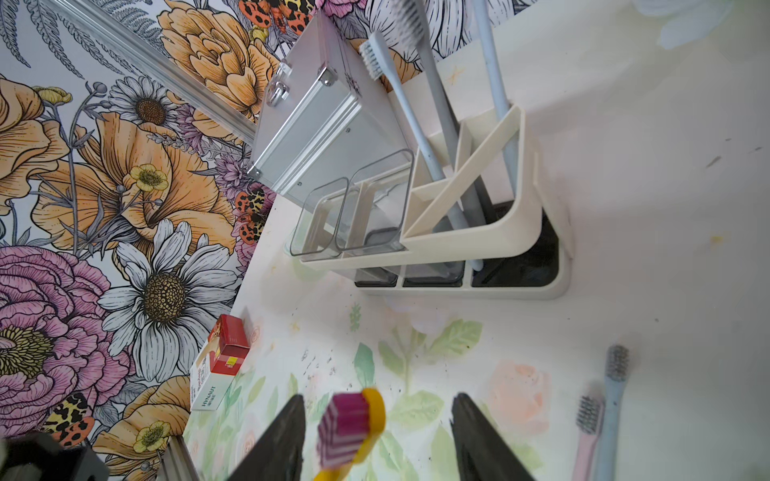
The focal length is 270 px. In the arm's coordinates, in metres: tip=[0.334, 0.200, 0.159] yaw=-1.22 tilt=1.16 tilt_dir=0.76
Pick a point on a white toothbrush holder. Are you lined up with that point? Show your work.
White toothbrush holder: pixel (458, 245)
Spot straight below the gripper: (379, 404)
Error right in the picture: about 0.015 m
Error up in the picture: about 0.080 m
Picture right, in the arm's axes = (cos(yaw), sin(yaw)) = (cos(-1.22), sin(-1.22)) = (0.344, -0.939)
Picture up, in the arm's axes = (-sin(yaw), cos(yaw)) = (0.939, 0.344)
Move = error right * picture right + error up * picture up = 0.015 * (0.344, -0.939) + 0.080 * (0.939, 0.344) = (0.080, 0.013) m
Goal = tip + move = (0.334, 0.200) + (0.080, 0.013) = (0.414, 0.213) m
Length of the move = sqrt(0.080^2 + 0.013^2) = 0.081 m
Lined up (within 0.02 m)? 0.081 >= 0.02, so no
